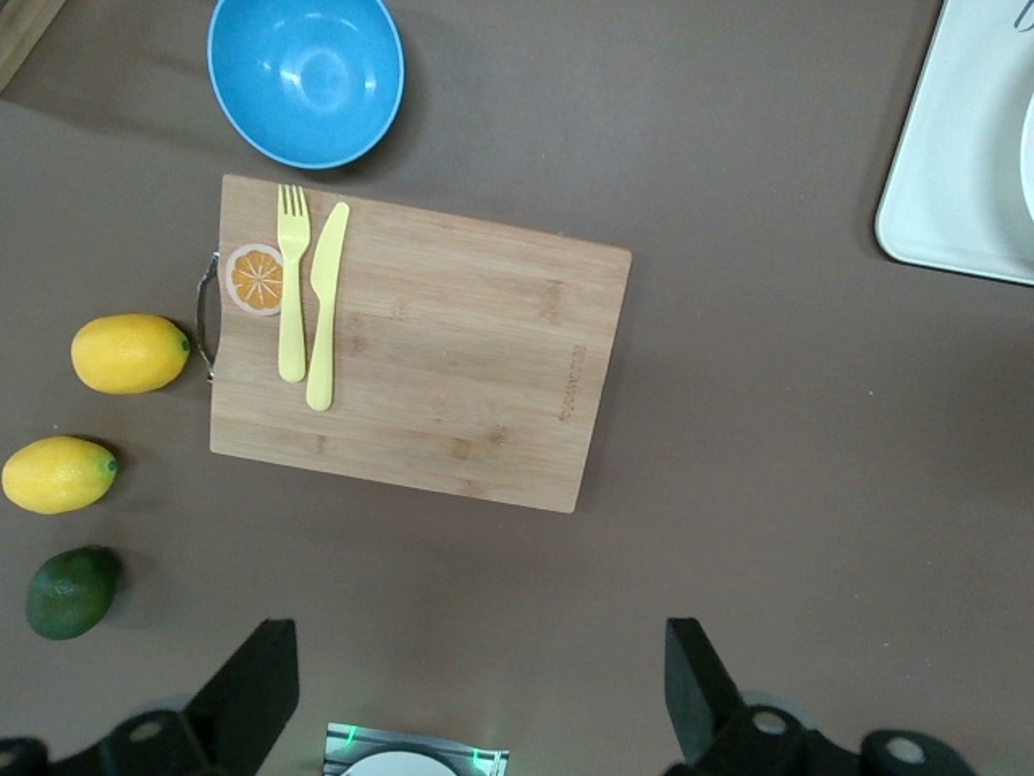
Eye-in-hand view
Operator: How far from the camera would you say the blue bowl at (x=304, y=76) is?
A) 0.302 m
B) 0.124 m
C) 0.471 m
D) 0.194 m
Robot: C
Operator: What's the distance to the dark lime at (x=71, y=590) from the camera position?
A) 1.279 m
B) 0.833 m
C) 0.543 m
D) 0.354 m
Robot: C
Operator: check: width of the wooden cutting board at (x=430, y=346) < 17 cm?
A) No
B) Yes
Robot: A
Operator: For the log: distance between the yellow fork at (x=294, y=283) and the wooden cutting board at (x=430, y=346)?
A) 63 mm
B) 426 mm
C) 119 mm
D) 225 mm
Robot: C
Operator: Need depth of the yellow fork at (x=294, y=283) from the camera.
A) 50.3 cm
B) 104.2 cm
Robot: A
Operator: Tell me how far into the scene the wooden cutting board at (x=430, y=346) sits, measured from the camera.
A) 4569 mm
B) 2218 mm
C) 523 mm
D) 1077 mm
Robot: C
